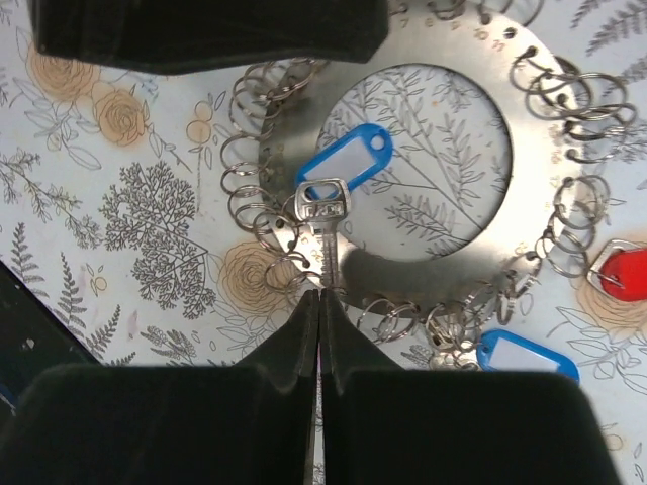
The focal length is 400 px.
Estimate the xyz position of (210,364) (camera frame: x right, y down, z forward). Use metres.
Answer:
(-0.062, 0.064, 0.217)

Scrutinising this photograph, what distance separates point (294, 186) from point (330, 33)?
9.4cm

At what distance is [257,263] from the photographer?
7.91 inches

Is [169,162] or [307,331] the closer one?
[307,331]

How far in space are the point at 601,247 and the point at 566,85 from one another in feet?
0.233

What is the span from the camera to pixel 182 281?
210 mm

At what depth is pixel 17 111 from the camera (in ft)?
0.681

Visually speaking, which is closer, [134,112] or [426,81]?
[426,81]

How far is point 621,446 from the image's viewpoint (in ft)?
0.616

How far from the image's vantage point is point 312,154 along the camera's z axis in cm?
18.6

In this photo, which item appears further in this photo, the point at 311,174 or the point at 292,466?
the point at 311,174

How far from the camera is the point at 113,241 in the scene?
21.3cm

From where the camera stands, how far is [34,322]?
234mm

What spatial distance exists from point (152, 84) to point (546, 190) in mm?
191

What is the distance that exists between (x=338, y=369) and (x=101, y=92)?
196 millimetres

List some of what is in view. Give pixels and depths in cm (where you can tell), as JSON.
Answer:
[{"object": "silver key", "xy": [322, 217], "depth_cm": 18.6}, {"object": "keyring", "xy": [404, 282]}, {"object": "blue tag", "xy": [344, 162], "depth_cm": 18.4}, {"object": "table", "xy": [131, 201], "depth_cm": 20.6}]

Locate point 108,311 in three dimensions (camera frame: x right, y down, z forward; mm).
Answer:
(-121, 36, 221)

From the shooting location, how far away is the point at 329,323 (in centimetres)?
10.5
